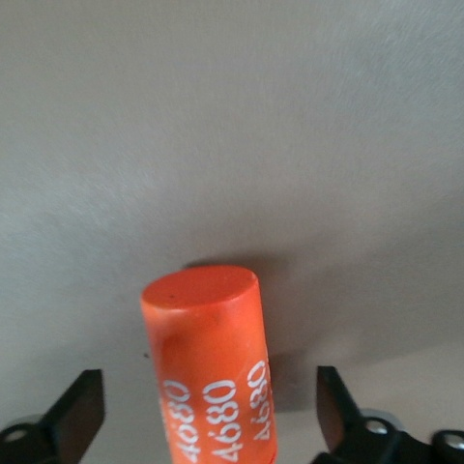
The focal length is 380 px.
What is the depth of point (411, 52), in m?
0.137
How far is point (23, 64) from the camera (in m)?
0.155
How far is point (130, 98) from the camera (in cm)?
15.3
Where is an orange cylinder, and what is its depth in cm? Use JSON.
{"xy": [203, 311], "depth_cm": 12.7}
